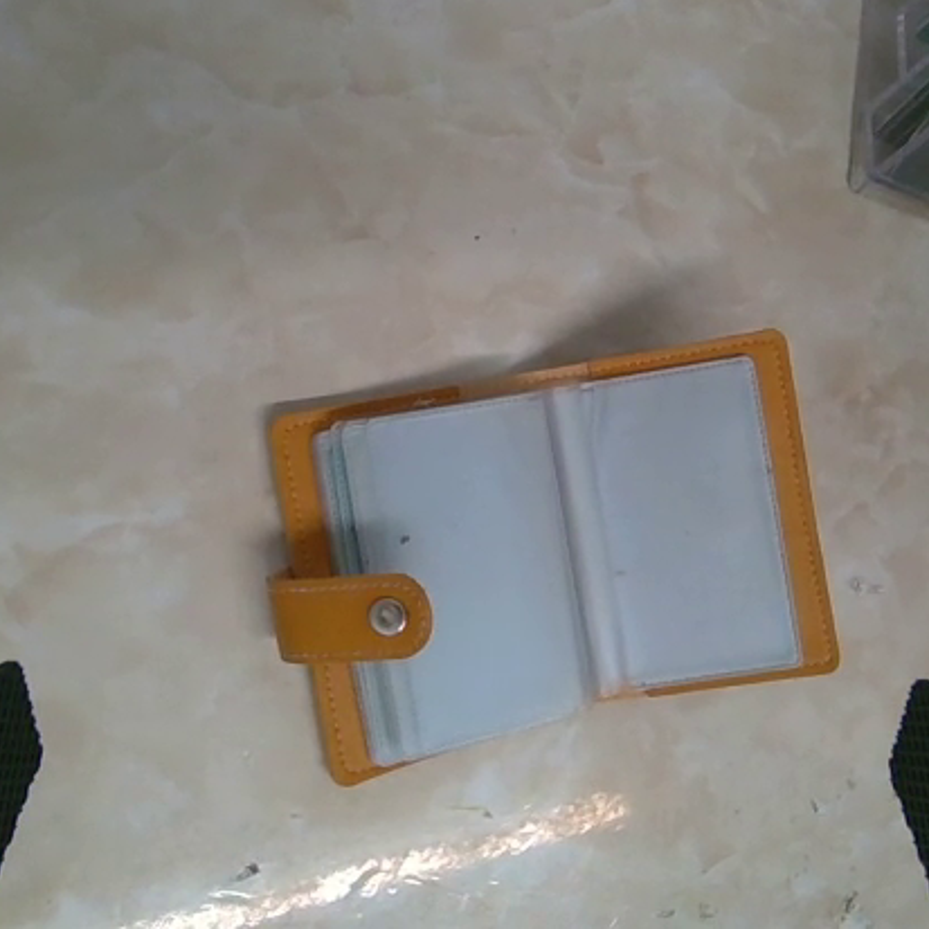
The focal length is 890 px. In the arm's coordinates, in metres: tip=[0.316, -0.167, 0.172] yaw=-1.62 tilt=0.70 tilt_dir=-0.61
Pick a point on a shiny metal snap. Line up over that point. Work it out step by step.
Shiny metal snap: at (388, 612)
Spot straight below the gripper: (224, 585)
Offset right in the image: about 0.035 m
Offset up in the image: about -0.005 m
Image right, in the arm's axes = (cos(yaw), sin(yaw)) = (cos(-1.62), sin(-1.62)) = (-0.049, -0.999)
Image up, in the arm's axes = (-sin(yaw), cos(yaw)) = (0.999, -0.049)
Move = offset right * image right + offset up * image up = 0.035 * (-0.049, -0.999) + (-0.005) * (0.999, -0.049) = (-0.007, -0.035) m
New position = tip + move = (0.316, -0.167) + (-0.007, -0.035) = (0.309, -0.202) m
Length of the move = sqrt((-0.007)^2 + (-0.035)^2) = 0.036 m
Lined up already (within 0.02 m)? 0.036 >= 0.02, so no
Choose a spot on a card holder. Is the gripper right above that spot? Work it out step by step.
Card holder: at (597, 525)
Spot straight below the gripper: (224, 585)
Offset right in the image: about 0.108 m
Offset up in the image: about 0.016 m
Image right, in the arm's axes = (cos(yaw), sin(yaw)) = (cos(-1.62), sin(-1.62)) = (-0.049, -0.999)
Image up, in the arm's axes = (-sin(yaw), cos(yaw)) = (0.999, -0.049)
Move = offset right * image right + offset up * image up = 0.108 * (-0.049, -0.999) + 0.016 * (0.999, -0.049) = (0.011, -0.109) m
New position = tip + move = (0.316, -0.167) + (0.011, -0.109) = (0.327, -0.276) m
Length of the move = sqrt(0.011^2 + (-0.109)^2) = 0.110 m
Lined up (within 0.02 m)? 0.110 >= 0.02, so no
